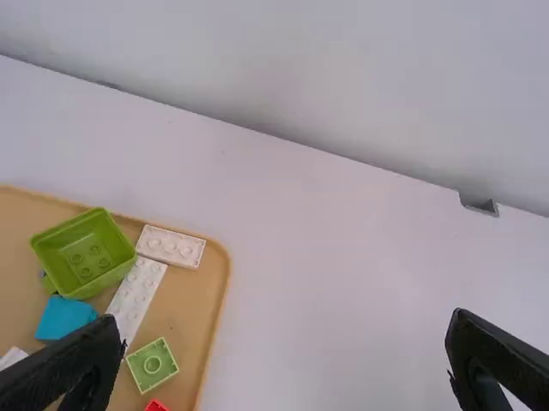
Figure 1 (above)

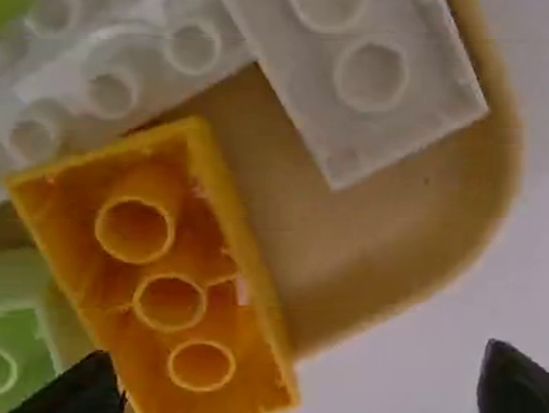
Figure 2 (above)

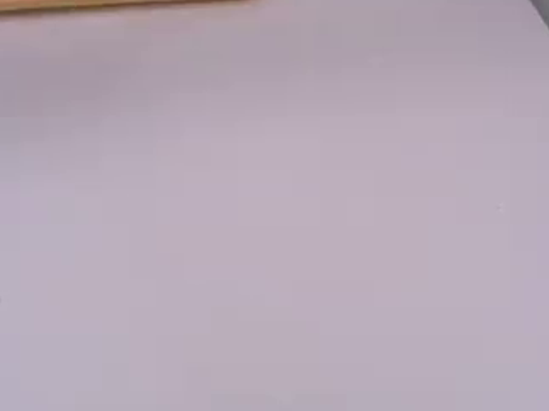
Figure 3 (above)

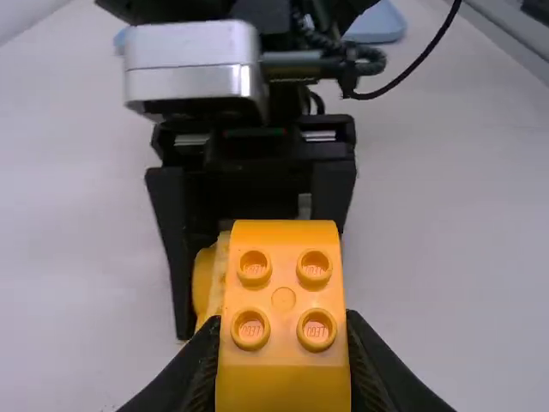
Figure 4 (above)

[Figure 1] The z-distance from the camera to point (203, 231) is 0.375m.
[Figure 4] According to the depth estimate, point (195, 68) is 0.098m from the camera.
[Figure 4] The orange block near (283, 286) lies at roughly 0.090m from the camera.
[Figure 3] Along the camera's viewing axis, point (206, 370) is 0.315m out.
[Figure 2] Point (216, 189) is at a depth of 0.091m.
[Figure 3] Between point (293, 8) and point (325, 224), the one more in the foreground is point (325, 224).
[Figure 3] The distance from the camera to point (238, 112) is 0.398m.
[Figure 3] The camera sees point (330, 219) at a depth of 0.370m.
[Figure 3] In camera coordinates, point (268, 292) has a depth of 0.341m.
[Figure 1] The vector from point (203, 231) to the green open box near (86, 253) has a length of 0.116m.
